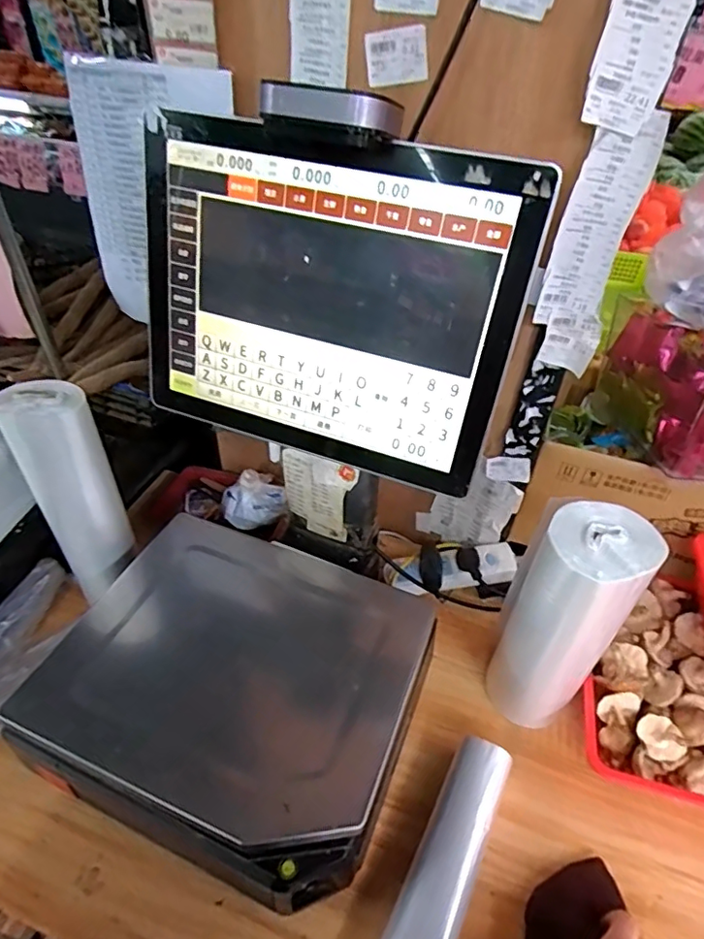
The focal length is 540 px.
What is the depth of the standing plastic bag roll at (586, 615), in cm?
60.4
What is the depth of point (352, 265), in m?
0.443
